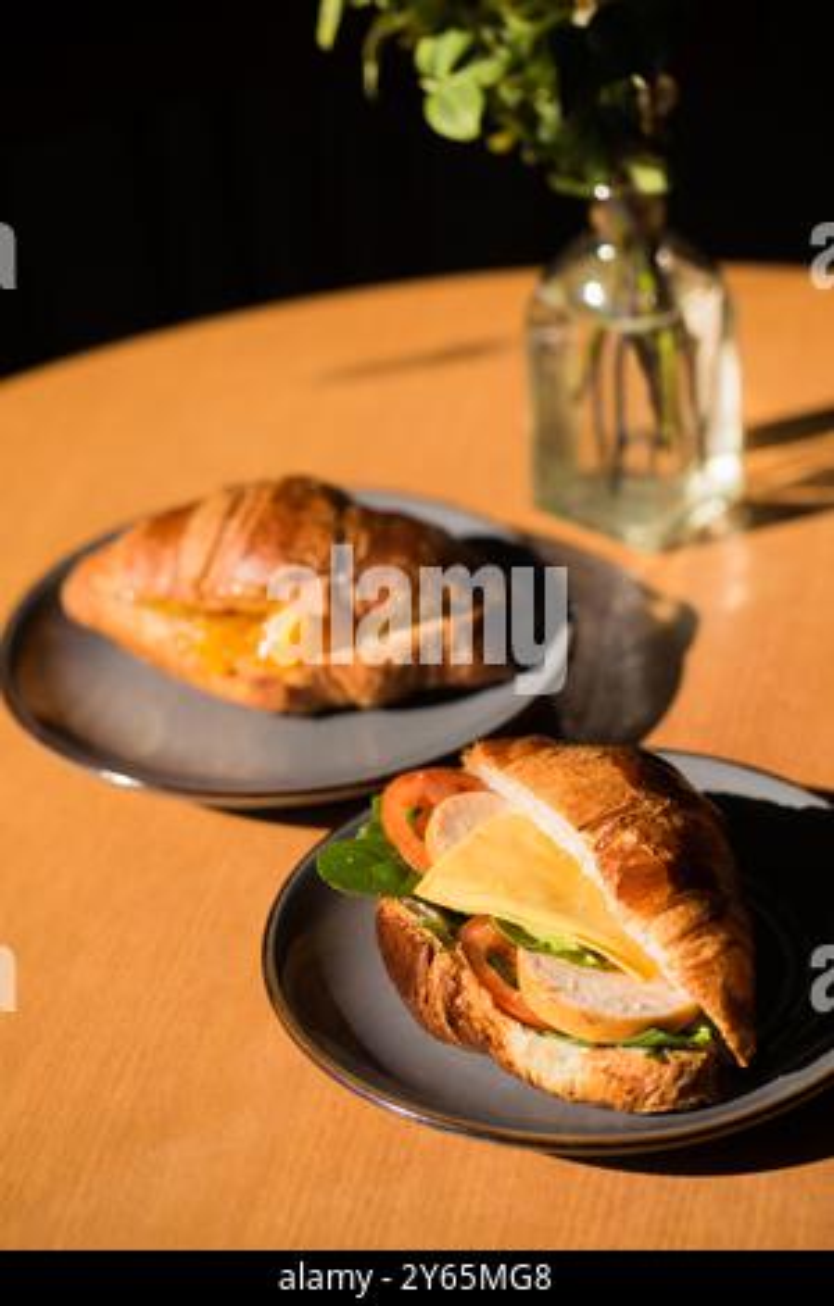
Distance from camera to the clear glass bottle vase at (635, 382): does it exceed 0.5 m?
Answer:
yes
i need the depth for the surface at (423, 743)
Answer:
about 1.086 m
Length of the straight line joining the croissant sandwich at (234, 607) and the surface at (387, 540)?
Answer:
about 0.062 m
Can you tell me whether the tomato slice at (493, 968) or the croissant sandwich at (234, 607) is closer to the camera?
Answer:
the tomato slice
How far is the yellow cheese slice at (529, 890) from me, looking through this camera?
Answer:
about 0.918 m
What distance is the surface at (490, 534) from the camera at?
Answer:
about 1.200 m
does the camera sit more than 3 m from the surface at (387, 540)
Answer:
no
